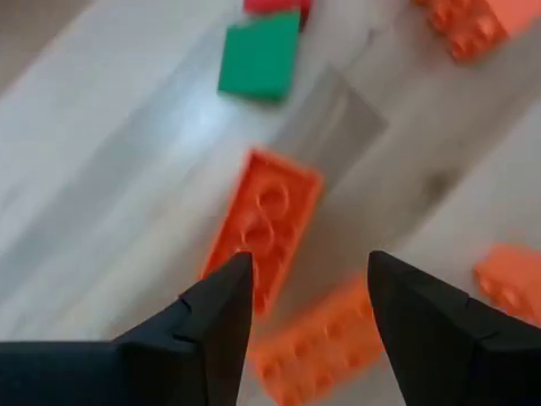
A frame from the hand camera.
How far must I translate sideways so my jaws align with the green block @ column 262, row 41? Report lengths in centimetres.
1.7 centimetres to the left
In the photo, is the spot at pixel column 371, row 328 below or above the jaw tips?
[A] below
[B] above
[A] below
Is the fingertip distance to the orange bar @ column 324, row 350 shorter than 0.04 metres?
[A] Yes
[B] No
[B] No
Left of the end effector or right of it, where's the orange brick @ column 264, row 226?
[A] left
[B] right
[A] left
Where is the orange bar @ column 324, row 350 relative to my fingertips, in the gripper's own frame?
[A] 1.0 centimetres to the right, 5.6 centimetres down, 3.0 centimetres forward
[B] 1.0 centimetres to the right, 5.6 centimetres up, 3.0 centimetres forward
[A] 1.0 centimetres to the right, 5.6 centimetres down, 3.0 centimetres forward
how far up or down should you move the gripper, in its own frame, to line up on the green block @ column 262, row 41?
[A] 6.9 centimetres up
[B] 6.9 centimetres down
[A] 6.9 centimetres up
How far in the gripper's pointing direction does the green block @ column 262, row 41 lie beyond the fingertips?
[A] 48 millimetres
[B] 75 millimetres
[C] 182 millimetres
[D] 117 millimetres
[B] 75 millimetres
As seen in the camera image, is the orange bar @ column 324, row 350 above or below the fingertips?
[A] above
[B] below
[B] below
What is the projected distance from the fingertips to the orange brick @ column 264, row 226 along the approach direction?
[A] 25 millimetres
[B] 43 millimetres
[B] 43 millimetres
